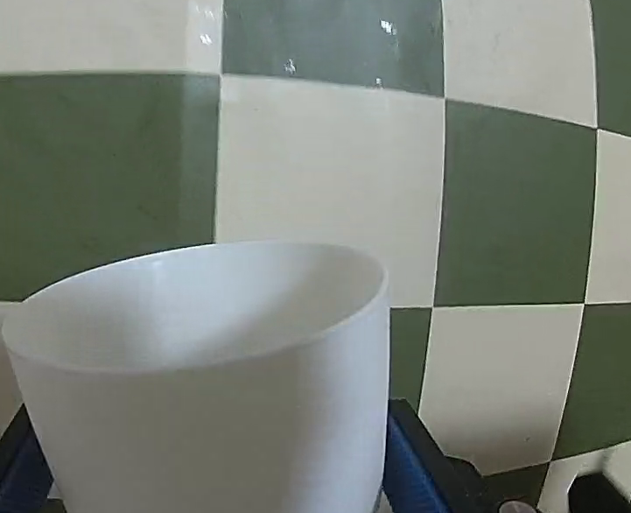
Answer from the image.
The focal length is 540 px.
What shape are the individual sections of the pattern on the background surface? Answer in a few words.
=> Squares
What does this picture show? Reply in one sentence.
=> A white cup is held between the blue and black jaws of a gripper, with a green and cream checkered surface behind it.
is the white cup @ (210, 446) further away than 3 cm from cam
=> Yep
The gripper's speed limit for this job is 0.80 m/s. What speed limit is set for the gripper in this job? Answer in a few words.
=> 0.80 m/s
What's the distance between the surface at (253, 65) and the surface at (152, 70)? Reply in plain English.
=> It comes to 3.2 cm.
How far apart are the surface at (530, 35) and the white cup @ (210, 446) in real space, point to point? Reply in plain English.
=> Close to 19.4 cm.
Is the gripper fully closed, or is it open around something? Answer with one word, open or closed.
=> Open
